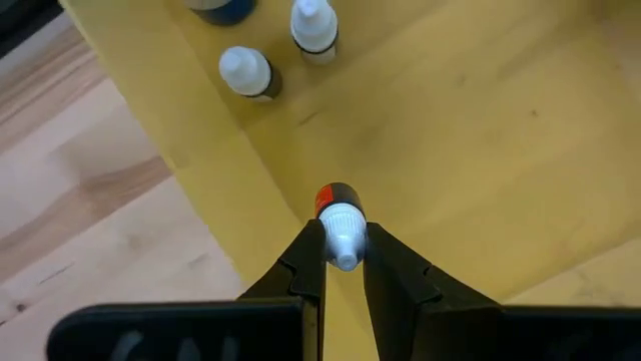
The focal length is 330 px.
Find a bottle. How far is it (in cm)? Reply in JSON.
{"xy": [250, 75], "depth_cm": 11.6}
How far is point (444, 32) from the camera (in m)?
0.148
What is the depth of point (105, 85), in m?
0.161
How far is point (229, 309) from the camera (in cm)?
3.5
